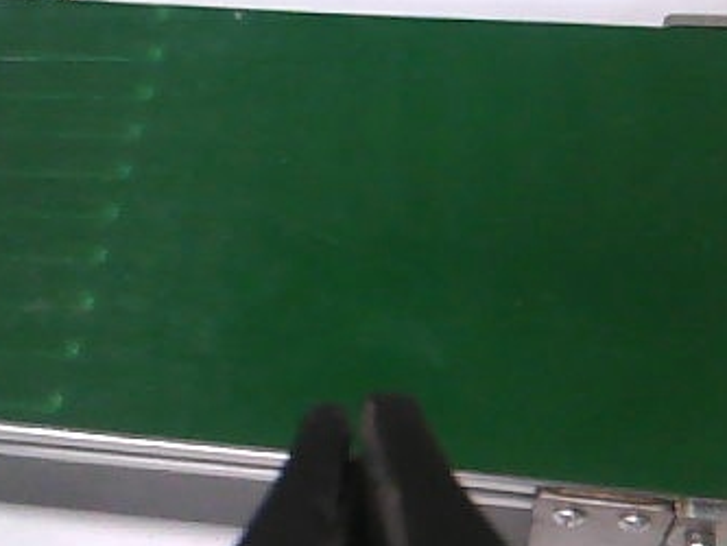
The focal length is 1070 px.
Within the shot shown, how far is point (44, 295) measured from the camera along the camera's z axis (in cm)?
30.1

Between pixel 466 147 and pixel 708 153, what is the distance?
6.9 centimetres

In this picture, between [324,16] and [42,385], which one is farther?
[324,16]

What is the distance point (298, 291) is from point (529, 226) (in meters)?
0.07

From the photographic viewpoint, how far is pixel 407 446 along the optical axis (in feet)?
0.34

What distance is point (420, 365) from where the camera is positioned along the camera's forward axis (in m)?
0.28

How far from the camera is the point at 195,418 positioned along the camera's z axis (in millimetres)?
282

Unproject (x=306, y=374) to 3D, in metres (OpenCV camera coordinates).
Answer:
(-0.015, 0.027, 0.285)

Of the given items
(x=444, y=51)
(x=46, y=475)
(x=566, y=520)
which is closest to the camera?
(x=566, y=520)

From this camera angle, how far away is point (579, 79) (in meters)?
0.32

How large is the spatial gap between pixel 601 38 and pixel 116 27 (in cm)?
15.5

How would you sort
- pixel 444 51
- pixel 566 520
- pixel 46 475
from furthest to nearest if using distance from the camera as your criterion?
pixel 444 51 → pixel 46 475 → pixel 566 520

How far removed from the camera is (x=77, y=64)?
33.8cm

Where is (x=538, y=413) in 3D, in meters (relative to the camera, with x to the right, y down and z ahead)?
(0.044, 0.035, 0.276)

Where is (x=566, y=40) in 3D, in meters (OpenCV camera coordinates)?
(0.063, -0.072, 0.331)

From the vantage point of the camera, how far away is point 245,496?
0.990 ft

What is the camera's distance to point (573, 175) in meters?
0.31

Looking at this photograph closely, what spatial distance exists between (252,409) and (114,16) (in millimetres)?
146

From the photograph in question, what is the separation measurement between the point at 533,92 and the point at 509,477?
0.387 ft

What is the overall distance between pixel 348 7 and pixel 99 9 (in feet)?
0.40

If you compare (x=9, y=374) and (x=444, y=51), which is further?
(x=444, y=51)

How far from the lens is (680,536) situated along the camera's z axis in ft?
0.89

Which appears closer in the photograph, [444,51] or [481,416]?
[481,416]
